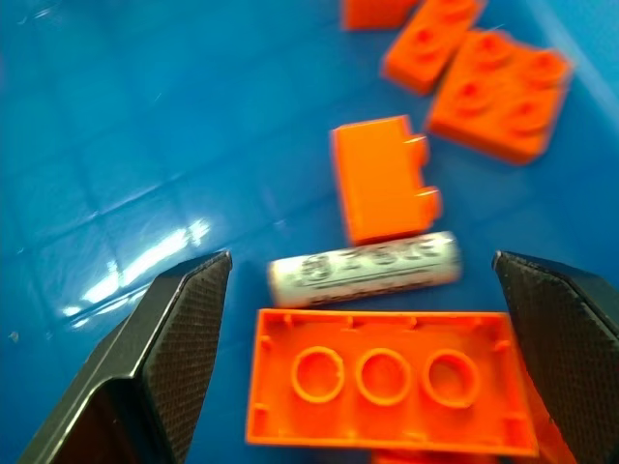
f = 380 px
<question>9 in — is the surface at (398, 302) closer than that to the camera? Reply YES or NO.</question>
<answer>YES</answer>
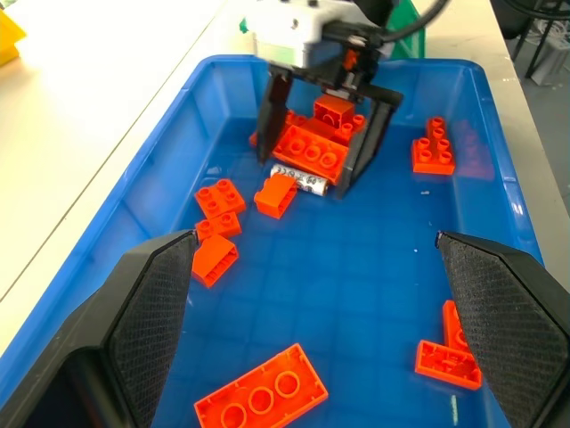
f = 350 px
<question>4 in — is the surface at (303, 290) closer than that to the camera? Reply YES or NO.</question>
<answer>NO</answer>
